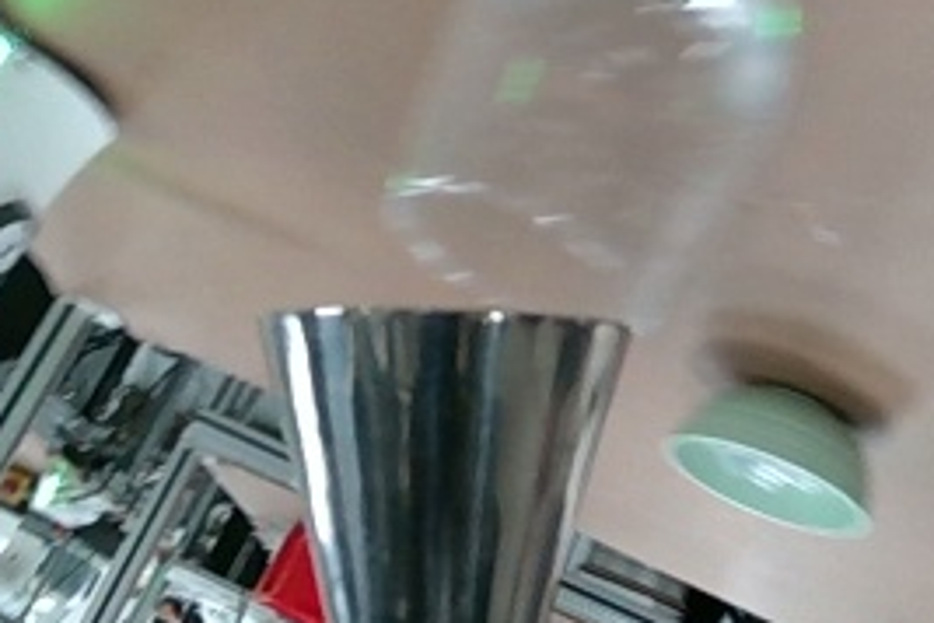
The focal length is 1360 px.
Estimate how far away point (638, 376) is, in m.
0.96
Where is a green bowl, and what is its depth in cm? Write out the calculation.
Position in the image: (771, 463)
Endpoints: (686, 422), (865, 481)
Apparent size = sqrt((865 - 686)**2 + (481 - 422)**2) = 188 px
Physical size ~ 11.6 cm
Depth = focal length * physical size / apparent size = 1360 * 11.6 / 188 = 83.9 cm
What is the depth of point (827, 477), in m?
0.82
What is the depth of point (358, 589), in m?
0.14
